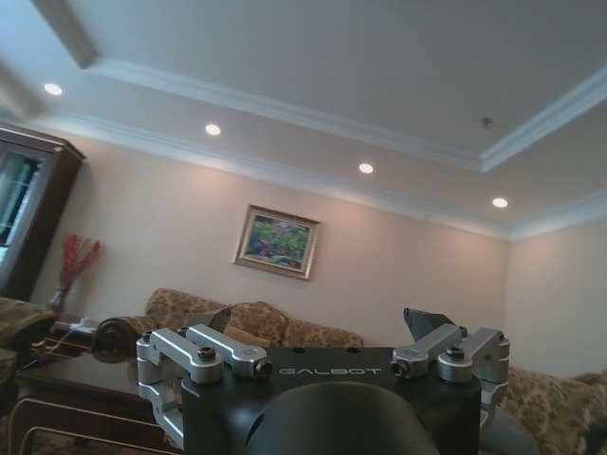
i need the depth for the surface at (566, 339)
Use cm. Looks like 308 centimetres.
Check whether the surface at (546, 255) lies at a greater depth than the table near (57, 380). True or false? true
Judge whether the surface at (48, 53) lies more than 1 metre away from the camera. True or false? true
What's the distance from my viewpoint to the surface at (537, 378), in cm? The depth is 232 centimetres.
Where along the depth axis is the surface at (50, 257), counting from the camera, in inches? Roughly 141 inches.
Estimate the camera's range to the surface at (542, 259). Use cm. Maybe 364 centimetres.
